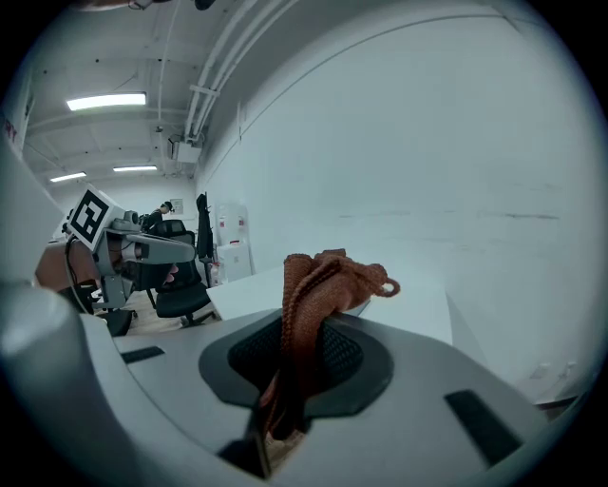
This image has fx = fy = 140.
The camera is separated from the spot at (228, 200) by 192.2 cm.
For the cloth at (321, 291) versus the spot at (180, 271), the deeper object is the spot at (180, 271).
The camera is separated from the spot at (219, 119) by 206.6 cm.
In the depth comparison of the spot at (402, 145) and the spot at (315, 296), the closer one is the spot at (315, 296).
